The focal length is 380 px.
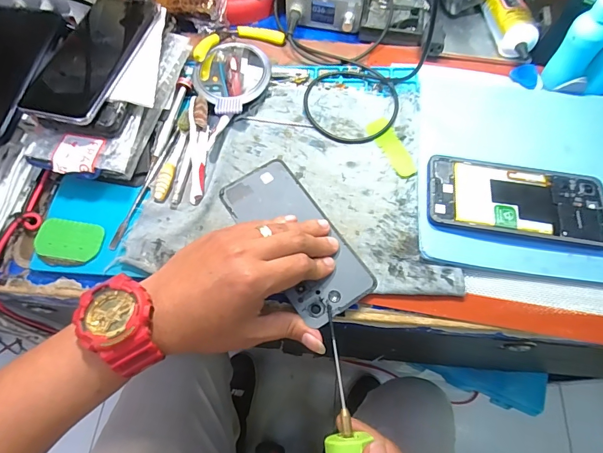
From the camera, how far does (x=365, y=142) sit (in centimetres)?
38.2

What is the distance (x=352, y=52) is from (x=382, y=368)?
0.788 metres

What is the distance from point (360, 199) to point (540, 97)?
0.235m

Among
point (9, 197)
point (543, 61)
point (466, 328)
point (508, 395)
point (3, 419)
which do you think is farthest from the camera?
point (508, 395)

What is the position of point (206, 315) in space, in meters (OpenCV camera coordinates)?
(-0.066, 0.062, 0.265)

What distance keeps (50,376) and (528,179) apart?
0.409 m

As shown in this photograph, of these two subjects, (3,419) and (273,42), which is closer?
(3,419)

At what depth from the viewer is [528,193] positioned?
1.121 ft

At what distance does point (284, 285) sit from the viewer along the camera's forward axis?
27.9 centimetres

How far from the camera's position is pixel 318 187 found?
0.361 meters

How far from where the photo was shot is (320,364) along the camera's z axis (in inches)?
40.38

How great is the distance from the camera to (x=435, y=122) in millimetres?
379

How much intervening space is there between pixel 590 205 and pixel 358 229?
0.676 feet

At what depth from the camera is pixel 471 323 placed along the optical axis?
0.318 m

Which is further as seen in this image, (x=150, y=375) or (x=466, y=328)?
(x=150, y=375)

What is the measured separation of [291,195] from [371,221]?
0.256ft

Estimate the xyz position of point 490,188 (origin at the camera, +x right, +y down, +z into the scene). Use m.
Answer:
(0.170, -0.034, 0.342)

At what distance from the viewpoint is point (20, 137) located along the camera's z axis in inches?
14.46

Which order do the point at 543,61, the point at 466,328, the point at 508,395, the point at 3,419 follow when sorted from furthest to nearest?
the point at 508,395 → the point at 543,61 → the point at 466,328 → the point at 3,419

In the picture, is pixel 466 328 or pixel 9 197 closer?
pixel 466 328

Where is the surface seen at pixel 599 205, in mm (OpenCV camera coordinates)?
(265, -19, 338)

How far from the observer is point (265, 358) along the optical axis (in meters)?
1.067

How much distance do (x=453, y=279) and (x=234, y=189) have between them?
0.211 metres
